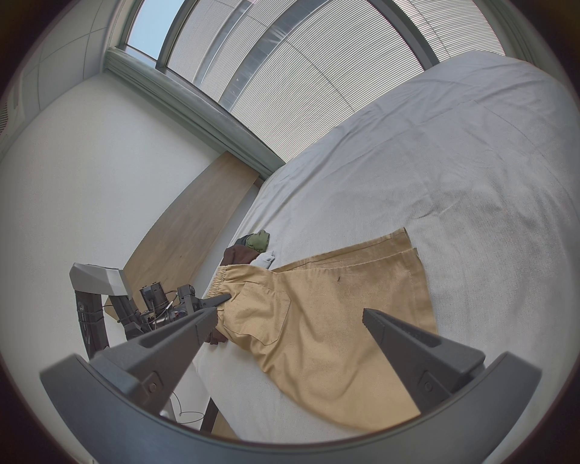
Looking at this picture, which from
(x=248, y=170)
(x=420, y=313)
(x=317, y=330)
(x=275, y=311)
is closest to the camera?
(x=420, y=313)

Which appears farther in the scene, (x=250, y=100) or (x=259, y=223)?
(x=250, y=100)

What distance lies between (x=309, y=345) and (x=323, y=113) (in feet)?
4.214

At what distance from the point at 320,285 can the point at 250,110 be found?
1.368 m

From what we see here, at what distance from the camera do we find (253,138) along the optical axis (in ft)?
3.814

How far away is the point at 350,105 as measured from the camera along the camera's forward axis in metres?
0.848

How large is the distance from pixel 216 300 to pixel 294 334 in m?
0.199

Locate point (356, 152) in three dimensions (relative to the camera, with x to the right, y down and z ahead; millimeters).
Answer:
(226, -271, 470)

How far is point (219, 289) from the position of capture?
1.169 ft

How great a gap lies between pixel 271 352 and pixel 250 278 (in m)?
0.181

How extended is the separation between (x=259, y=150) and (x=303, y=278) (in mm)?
1244

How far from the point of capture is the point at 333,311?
0.735ft

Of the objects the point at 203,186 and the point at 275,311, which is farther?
the point at 203,186

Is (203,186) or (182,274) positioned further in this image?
(203,186)

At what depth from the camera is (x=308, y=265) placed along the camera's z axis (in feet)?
1.076

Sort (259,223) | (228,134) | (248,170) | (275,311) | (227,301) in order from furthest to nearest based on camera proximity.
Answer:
(248,170), (228,134), (259,223), (227,301), (275,311)

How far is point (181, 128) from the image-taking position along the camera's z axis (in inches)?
43.39

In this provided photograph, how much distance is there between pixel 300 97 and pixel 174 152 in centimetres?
107.1

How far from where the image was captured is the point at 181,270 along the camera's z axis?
80.6 centimetres

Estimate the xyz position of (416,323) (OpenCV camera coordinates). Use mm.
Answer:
(147, 105, 134)

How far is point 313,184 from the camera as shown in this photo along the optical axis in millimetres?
577

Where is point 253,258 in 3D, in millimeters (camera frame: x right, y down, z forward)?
(-124, 87, 527)

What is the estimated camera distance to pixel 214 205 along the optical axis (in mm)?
1081
